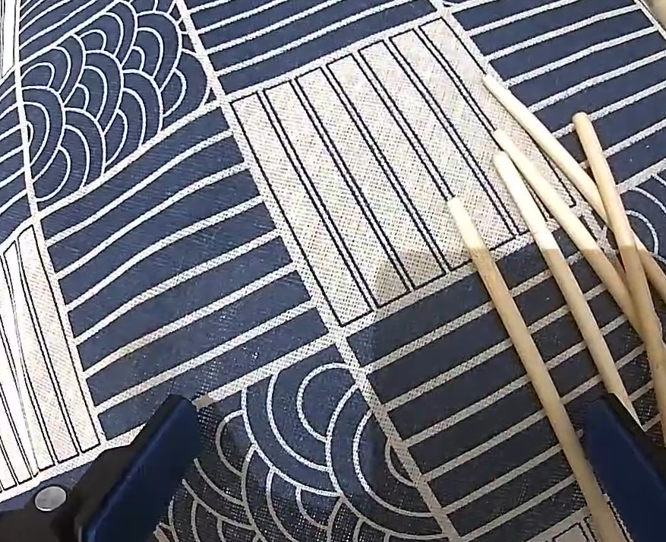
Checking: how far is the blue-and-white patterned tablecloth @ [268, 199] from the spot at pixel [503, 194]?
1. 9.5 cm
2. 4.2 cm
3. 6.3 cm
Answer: 3.
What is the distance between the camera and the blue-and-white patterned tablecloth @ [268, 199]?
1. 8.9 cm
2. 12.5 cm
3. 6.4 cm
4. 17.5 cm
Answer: 2.
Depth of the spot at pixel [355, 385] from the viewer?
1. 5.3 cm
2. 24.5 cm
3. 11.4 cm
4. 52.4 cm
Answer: 3.
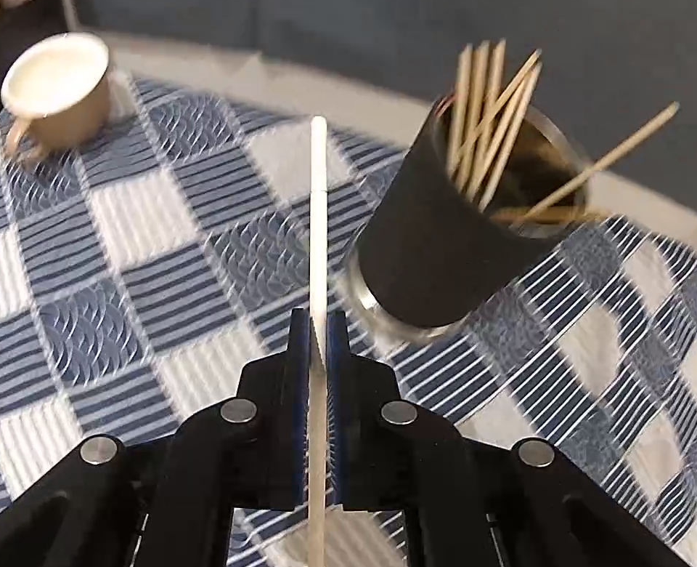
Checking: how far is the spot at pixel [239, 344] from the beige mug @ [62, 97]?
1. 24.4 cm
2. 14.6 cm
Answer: 1.
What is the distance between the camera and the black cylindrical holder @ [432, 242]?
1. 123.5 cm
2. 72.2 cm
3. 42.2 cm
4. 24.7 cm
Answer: 4.
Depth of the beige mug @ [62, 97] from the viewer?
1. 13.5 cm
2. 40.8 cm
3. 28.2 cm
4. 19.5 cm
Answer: 3.
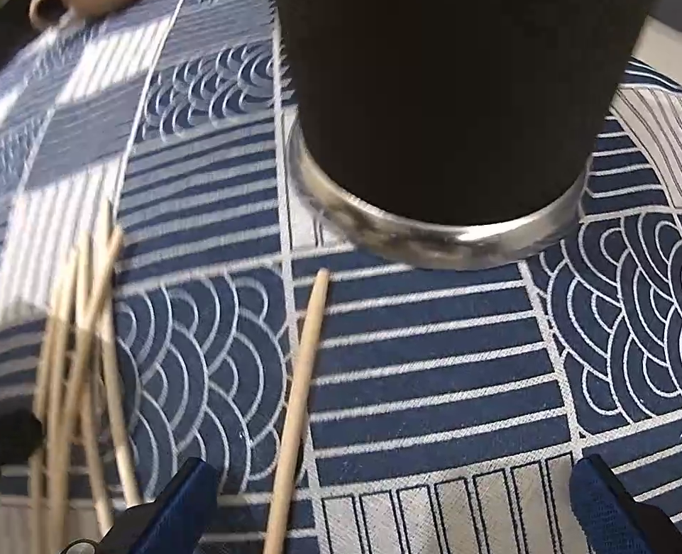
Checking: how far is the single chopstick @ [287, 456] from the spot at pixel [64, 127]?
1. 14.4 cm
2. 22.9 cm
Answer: 2.
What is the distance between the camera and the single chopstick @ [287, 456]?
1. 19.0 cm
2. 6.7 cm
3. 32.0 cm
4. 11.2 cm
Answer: 4.
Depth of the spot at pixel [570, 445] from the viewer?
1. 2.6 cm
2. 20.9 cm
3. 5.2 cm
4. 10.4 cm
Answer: 4.
